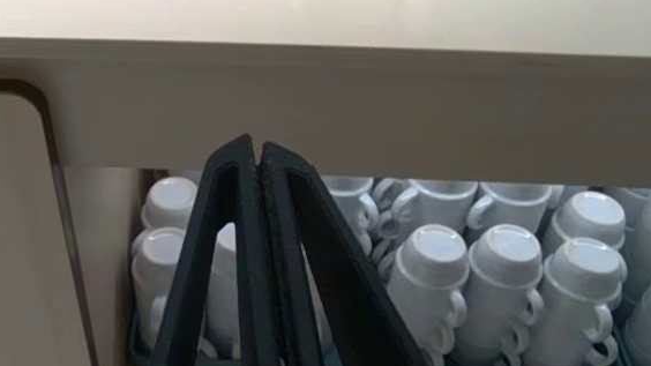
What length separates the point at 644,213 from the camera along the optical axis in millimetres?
861

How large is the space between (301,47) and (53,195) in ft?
0.65

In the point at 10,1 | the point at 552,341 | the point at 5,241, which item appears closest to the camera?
the point at 10,1

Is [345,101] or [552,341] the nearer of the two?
[345,101]

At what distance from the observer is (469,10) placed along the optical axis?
47.4cm

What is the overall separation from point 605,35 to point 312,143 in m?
0.18

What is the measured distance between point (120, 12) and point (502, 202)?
1.603 ft

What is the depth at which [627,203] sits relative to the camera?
34.75 inches

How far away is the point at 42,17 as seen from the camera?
43.0 cm

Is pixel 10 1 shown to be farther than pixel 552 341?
No

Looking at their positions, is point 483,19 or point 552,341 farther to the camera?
point 552,341

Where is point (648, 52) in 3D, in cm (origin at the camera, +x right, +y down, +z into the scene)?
(17.3, -7.2, 45.1)

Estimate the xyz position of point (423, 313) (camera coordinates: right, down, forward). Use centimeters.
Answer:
(9.4, 13.2, 78.8)

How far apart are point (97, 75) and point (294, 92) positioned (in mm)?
119

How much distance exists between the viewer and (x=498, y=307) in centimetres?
79.8

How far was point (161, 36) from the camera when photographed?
42.4 cm

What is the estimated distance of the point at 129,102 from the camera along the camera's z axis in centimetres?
45.4

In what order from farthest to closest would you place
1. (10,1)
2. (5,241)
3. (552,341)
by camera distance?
(552,341) → (5,241) → (10,1)

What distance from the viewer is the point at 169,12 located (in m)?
0.45

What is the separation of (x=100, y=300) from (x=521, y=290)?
41.1 cm

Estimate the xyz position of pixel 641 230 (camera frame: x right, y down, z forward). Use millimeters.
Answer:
(328, 51, 867)

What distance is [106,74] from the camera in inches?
17.33

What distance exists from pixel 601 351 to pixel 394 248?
253 millimetres
